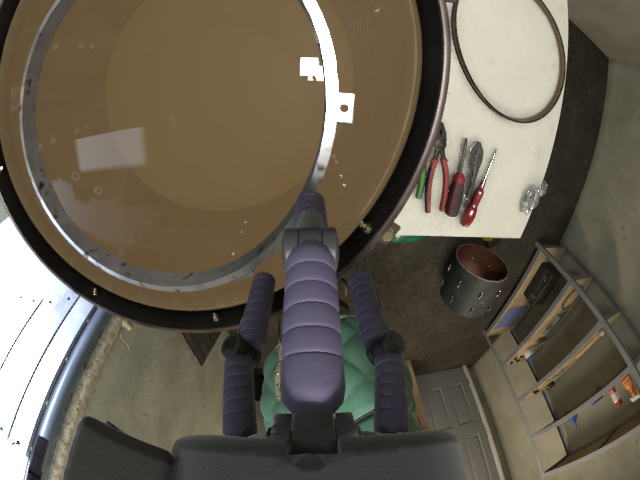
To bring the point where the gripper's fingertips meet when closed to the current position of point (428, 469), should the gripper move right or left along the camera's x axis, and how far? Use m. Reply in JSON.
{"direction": "right", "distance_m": 0.024}

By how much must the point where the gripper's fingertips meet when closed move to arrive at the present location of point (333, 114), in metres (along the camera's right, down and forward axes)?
(0.013, -0.092, 0.009)

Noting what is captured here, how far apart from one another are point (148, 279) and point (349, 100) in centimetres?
25.0

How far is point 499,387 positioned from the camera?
2.186 metres

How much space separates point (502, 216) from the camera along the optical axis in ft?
1.767

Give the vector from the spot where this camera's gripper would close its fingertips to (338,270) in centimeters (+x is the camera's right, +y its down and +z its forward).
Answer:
(2.0, 1.0, 7.7)

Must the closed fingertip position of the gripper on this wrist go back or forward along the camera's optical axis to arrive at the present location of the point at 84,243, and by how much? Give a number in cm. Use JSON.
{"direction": "forward", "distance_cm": 6.1}

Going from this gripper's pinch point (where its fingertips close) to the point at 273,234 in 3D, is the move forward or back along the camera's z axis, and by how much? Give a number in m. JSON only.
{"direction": "forward", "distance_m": 0.071}

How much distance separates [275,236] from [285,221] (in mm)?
14

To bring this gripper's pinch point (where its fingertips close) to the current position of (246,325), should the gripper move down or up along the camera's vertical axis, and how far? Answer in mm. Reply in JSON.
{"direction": "down", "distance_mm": 26}

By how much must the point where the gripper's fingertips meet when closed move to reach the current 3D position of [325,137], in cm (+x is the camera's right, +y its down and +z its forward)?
(0.8, -8.0, 1.7)

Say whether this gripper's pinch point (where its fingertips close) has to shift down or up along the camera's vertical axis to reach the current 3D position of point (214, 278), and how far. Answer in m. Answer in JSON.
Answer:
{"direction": "down", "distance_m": 0.020}

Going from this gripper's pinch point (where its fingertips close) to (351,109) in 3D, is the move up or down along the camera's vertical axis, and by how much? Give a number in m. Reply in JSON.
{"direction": "up", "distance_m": 0.103}

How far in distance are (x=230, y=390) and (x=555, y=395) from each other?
3.018m

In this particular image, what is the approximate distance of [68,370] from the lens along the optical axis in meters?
0.371

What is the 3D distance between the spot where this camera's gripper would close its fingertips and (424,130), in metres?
0.120

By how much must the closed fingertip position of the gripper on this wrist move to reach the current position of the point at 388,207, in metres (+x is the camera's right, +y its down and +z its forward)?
(0.056, -0.040, 0.052)

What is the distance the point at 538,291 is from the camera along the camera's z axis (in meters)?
1.612

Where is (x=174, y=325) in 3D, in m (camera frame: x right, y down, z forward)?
(-0.174, 0.102, 0.254)

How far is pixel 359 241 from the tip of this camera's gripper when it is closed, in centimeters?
8.3
